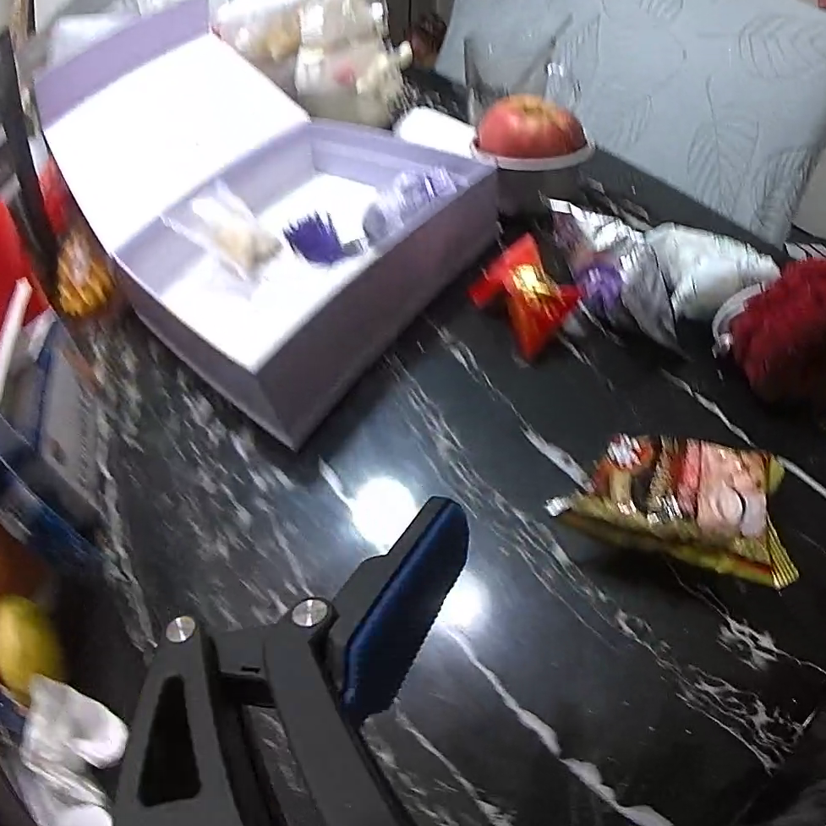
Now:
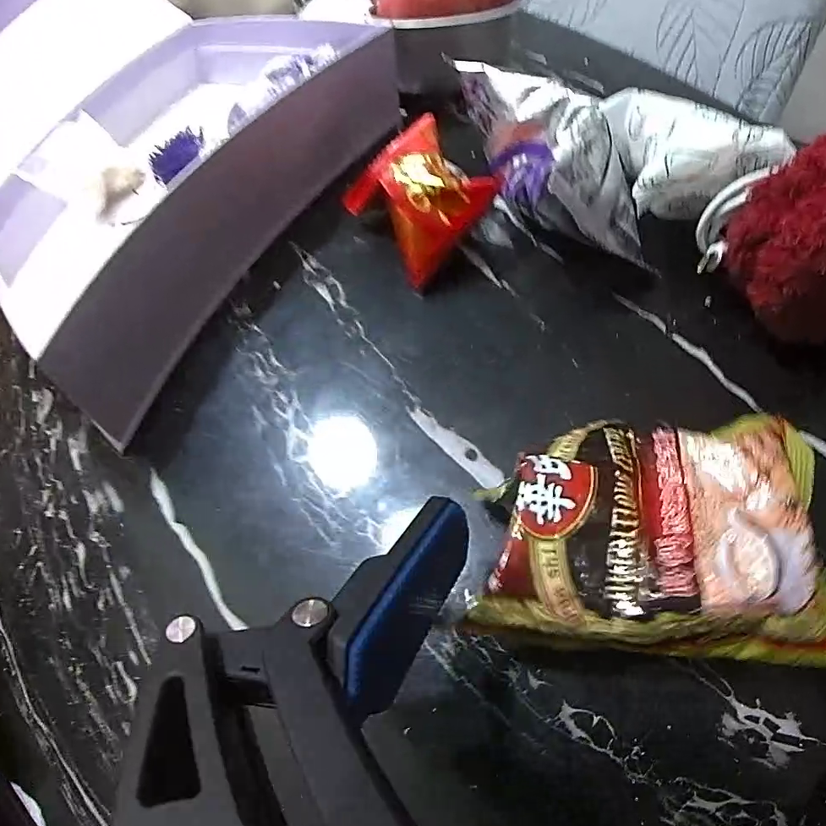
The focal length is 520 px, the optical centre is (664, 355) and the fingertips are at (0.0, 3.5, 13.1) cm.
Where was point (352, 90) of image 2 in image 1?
[470, 213]
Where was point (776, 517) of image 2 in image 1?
[747, 487]
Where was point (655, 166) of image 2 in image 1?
[686, 284]
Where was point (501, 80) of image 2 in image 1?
[583, 219]
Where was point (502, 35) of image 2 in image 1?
[575, 172]
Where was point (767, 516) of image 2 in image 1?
[742, 486]
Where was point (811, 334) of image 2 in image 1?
[786, 396]
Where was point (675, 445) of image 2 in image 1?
[698, 446]
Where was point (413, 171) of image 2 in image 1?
[527, 281]
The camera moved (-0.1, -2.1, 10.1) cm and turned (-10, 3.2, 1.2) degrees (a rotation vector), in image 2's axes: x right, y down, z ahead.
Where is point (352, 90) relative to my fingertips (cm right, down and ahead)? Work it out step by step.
In image 1: (470, 213)
Lens distortion: too large to triangulate
Depth ≈ 18.8 cm
Right of the camera ≈ -14.6 cm
Down from the camera ≈ -12.4 cm
From the fingertips = (right, down, depth) − fingertips = (-14.6, -12.4, 18.8) − (0.0, 3.5, 13.1) = (-14.6, -15.9, 5.7) cm
Would closing now pinch that exact spot? no
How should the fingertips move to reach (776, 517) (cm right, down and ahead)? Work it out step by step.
In image 1: (747, 487)
Lens distortion: small
With the camera's turn undone = (747, 487) rotated by (10, -3.2, -1.2) degrees = (717, 392)
Shift in y = 392 − 517 = -125 px
Pixels from centre = 392 − 355 = 37 px
Depth = (focal length × move down − pixels from centre × move ahead) / shift = (520 × (-2.1) − 37 × 10.1) / (-125) = (-1092 − 373.7) / (-125) = -1465.7 / (-125) = 11.7 cm
Right of the camera ≈ 2.7 cm
Down from the camera ≈ 3.8 cm
From the fingertips = (right, down, depth) − fingertips = (2.7, 3.8, 11.7) − (0.0, 3.5, 13.1) = (2.7, 0.3, -1.4) cm
Would closing now pinch that exact spot? maybe
